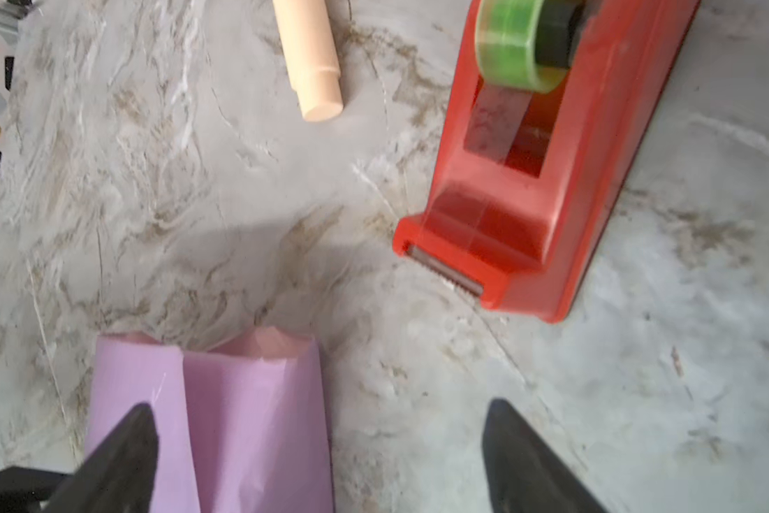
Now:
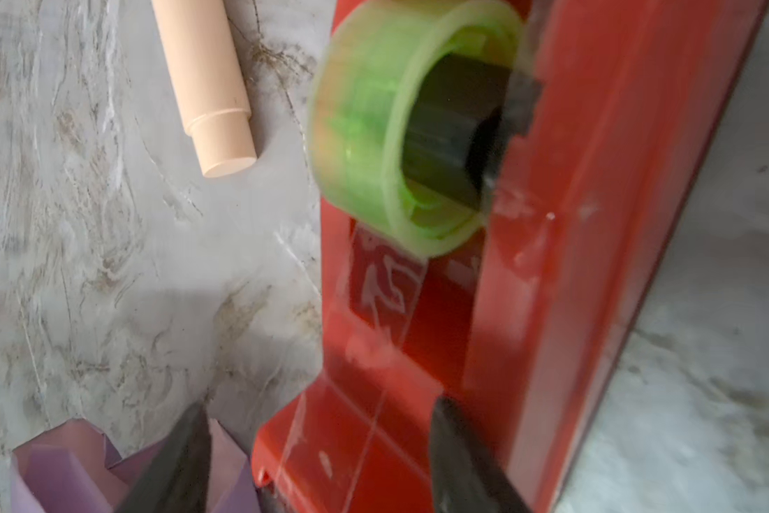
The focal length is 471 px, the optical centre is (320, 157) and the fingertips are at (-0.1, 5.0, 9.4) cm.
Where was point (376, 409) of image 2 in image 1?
[477, 220]
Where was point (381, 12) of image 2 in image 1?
out of view
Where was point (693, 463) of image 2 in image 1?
[657, 262]
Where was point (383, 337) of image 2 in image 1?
[489, 160]
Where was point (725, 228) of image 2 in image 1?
[677, 122]
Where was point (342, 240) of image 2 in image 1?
[471, 102]
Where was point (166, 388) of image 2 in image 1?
[219, 312]
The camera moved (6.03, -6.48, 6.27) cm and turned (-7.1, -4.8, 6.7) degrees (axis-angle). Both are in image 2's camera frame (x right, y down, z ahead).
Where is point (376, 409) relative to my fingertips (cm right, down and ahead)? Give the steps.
Match in image 1: (477, 220)
Lens distortion: small
Without the rotation = (477, 220) rotated by (7.1, 4.8, -6.7) degrees = (524, 141)
Disparity in y = 141 - 409 = -268 px
Pixels from centre = 141 - 157 = -16 px
Depth = (focal length * move down - pixels from centre * move ahead) / disparity = (471 * (-6.48) - (-16) * 6.27) / (-268) = (-3052.08 - (-100.32)) / (-268) = -2951.76 / (-268) = 11.0 cm
Right of the camera: about 1.3 cm
Down from the camera: about 5.5 cm
From the fingertips = (right, down, depth) - fingertips = (1.3, 5.5, 11.0) - (-0.1, 5.0, 9.4) = (1.4, 0.5, 1.6) cm
Is that point where the fingertips would close? maybe
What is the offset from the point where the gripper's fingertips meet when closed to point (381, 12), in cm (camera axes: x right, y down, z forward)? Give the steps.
Match in image 1: out of view, so can't triangulate
Estimated depth: about 7.6 cm
Right of the camera = (x - centre x) * depth / focal length = (381 - 320) * 7.6 / 471 = 1.0 cm
Down from the camera = (y - centre y) * depth / focal length = (12 - 157) * 7.6 / 471 = -2.3 cm
From the fingertips = (right, down, depth) - fingertips = (1.0, -2.3, 7.6) - (-0.1, 5.0, 9.4) = (1.1, -7.3, -1.8) cm
Is that point where the fingertips would close? no
